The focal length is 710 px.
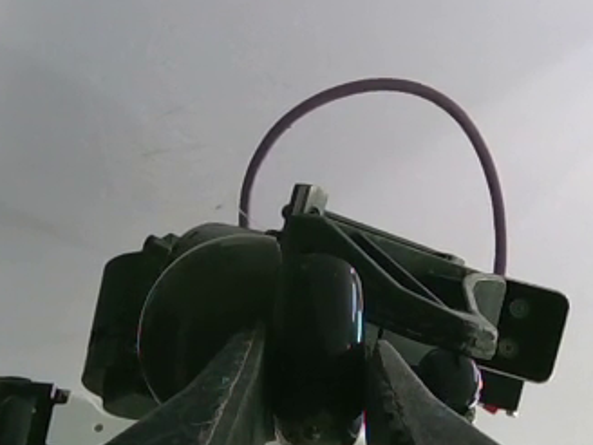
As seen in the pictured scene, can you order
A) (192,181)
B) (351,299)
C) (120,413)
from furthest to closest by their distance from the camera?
(192,181)
(120,413)
(351,299)

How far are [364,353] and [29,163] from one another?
0.698 m

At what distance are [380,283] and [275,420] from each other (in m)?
0.069

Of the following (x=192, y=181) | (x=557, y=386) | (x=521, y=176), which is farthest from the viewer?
(x=557, y=386)

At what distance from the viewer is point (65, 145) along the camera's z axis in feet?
2.508

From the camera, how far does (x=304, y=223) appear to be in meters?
0.233

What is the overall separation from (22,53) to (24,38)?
0.047ft

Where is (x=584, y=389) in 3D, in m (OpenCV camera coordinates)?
(0.410, 0.238, 0.982)

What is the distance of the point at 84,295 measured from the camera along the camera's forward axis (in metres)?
0.827

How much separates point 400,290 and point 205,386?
97 mm

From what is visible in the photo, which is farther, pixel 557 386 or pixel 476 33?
pixel 557 386

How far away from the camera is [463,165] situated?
84.3 centimetres

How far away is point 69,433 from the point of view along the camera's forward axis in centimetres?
53.4

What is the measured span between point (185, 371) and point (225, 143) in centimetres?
64.8

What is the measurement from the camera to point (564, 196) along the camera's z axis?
880 mm

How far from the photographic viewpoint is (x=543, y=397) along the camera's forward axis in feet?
3.194

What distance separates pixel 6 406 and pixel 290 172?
0.401 m

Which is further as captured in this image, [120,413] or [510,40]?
[510,40]

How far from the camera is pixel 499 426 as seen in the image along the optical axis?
0.972m

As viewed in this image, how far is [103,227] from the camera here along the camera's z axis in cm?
80.1

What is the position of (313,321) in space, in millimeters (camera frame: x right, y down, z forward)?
(3, 19, 135)

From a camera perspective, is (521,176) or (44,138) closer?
(44,138)

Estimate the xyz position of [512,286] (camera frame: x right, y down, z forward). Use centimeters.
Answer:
(9.7, 2.9, 31.3)
